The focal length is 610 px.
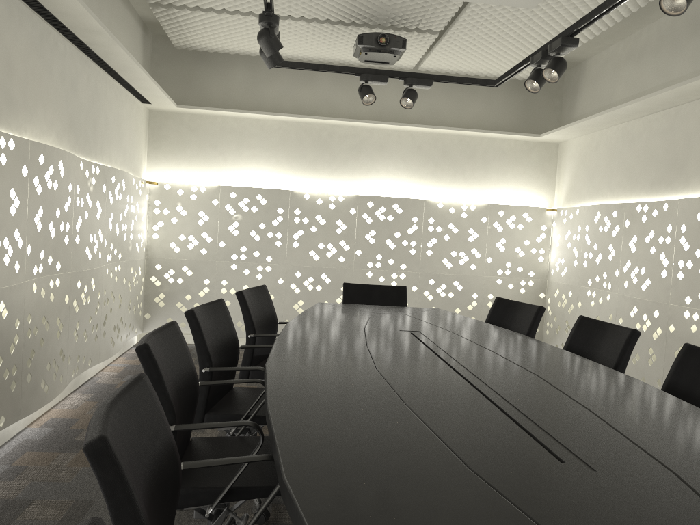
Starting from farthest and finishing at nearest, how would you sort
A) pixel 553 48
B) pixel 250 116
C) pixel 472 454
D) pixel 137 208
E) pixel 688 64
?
pixel 250 116, pixel 137 208, pixel 688 64, pixel 553 48, pixel 472 454

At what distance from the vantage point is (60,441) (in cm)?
288

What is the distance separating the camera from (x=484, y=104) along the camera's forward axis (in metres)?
5.53

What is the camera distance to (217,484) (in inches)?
64.5

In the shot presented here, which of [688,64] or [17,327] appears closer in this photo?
[17,327]

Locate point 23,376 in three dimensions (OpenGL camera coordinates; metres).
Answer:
(-1.53, -0.53, -2.84)

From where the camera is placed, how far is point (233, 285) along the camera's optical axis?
5.26 metres

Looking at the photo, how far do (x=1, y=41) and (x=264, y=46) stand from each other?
1114mm

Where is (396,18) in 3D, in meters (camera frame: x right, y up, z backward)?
(0.31, 1.60, -3.96)

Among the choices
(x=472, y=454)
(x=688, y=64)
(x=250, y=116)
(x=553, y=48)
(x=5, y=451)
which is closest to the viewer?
(x=472, y=454)

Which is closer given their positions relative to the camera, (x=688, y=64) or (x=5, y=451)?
(x=5, y=451)

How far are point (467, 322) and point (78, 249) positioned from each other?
222 cm

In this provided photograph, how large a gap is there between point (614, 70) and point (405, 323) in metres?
3.10

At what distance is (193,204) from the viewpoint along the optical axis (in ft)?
17.0

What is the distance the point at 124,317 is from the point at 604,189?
3.84m

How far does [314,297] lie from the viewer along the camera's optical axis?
17.5 feet

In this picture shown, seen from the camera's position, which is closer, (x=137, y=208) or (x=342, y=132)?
(x=137, y=208)

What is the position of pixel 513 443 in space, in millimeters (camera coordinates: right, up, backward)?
(345, -383, -1283)

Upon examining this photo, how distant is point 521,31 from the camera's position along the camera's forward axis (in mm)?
4081

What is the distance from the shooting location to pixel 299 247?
529cm

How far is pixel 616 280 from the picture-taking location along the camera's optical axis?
4385 millimetres

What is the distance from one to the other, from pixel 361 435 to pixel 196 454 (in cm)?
79

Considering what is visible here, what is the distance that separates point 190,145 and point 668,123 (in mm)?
3728
